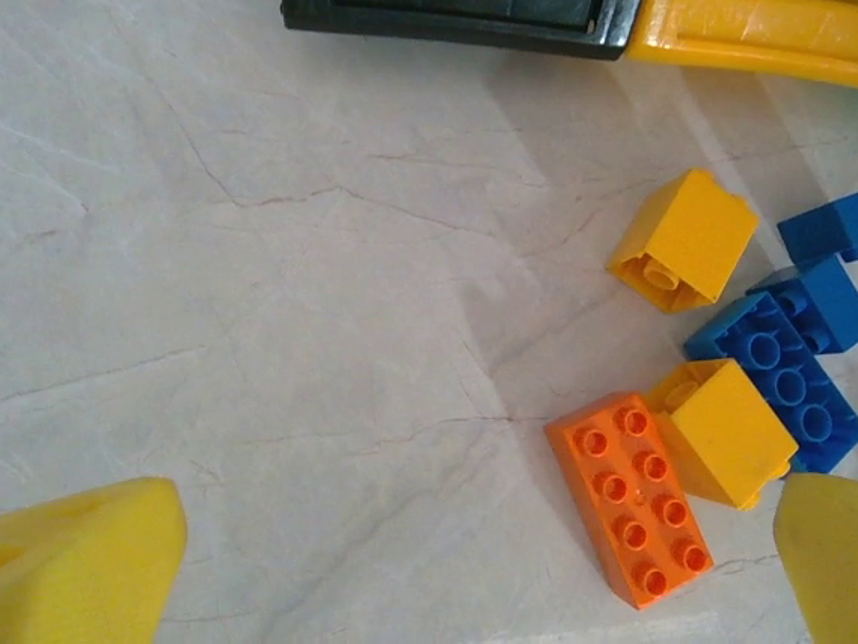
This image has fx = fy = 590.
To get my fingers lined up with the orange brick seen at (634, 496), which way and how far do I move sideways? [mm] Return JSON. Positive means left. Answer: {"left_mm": -53}
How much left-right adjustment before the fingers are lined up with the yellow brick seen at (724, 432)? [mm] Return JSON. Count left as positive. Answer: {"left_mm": -82}
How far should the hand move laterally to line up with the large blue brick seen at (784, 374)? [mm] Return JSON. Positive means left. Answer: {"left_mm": -114}
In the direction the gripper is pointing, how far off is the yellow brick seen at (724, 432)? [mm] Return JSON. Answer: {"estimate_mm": 85}
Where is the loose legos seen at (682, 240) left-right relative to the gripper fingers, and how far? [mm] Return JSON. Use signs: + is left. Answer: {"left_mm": -72}
